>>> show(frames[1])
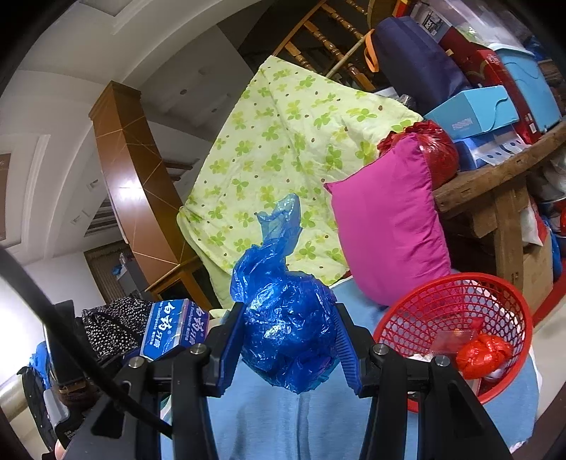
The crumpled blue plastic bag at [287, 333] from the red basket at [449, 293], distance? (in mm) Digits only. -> 341
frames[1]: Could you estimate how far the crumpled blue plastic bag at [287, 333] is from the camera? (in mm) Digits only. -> 101
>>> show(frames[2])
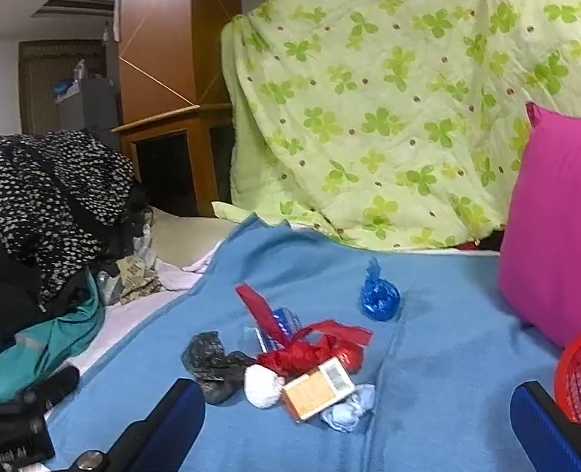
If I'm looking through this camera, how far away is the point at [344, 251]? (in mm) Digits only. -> 934
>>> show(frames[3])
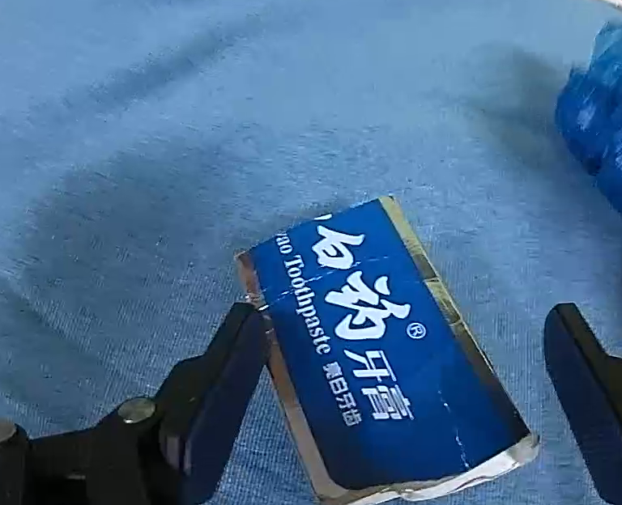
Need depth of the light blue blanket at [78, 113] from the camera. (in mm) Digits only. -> 207
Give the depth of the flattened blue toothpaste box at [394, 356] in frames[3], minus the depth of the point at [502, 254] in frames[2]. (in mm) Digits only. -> -465
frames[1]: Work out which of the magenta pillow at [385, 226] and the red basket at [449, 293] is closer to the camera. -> red basket
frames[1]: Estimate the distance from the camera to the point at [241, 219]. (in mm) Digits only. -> 1251
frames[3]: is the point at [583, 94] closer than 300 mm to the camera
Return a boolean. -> true
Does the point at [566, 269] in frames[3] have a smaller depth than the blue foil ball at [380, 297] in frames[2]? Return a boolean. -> true
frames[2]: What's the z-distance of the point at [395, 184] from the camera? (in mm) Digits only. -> 1077
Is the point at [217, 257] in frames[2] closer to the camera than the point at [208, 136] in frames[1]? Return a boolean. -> true
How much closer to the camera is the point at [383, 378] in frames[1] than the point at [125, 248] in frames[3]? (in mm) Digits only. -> 116
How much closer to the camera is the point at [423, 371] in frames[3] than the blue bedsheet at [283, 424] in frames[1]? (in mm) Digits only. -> 209
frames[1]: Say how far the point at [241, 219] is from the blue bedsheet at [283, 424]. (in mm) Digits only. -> 1092
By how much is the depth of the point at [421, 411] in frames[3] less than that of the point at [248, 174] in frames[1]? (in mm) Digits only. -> 1091
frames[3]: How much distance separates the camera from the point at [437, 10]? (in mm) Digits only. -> 310
